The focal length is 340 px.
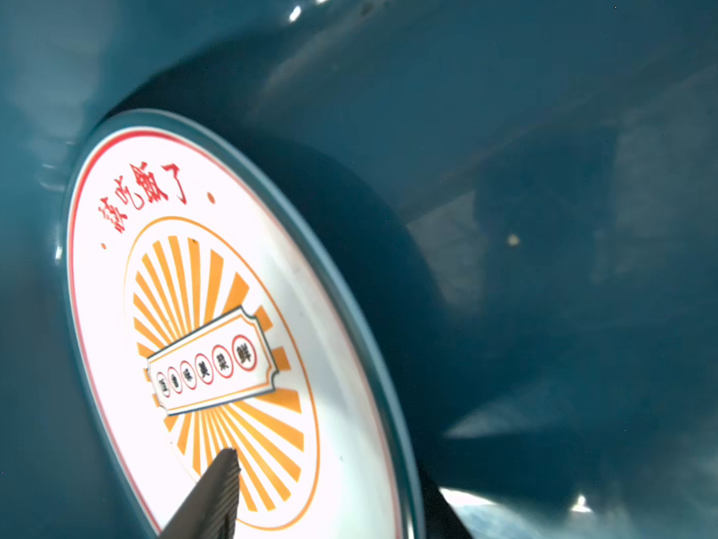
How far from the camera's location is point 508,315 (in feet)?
0.251

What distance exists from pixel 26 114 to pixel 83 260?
0.071 meters

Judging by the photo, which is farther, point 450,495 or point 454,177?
point 450,495

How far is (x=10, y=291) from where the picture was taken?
0.465ft

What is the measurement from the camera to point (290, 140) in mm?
87

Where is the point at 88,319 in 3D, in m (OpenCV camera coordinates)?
(-0.138, 0.024, 0.157)

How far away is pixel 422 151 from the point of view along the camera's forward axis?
73mm

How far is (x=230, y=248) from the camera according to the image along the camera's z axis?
0.097m

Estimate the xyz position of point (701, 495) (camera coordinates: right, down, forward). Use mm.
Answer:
(62, 39, 72)

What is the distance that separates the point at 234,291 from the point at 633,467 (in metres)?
0.101

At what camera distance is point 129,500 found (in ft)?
0.553

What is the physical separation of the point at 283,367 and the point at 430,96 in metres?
0.072

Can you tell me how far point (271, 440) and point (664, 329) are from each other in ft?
0.321

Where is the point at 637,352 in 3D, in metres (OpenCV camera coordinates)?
(0.051, 0.014, 0.071)

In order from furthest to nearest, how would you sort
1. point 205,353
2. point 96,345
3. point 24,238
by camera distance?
point 96,345 → point 24,238 → point 205,353

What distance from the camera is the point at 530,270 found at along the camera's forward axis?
0.237 ft

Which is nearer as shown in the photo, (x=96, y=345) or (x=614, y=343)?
(x=614, y=343)

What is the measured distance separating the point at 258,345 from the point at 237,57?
0.073m

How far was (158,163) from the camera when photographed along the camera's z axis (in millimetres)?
96

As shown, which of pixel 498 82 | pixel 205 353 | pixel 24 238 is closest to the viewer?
pixel 498 82

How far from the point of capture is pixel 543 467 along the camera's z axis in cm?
8.3

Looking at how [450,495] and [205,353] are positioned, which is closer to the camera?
[450,495]

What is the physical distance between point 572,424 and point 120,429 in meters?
0.194
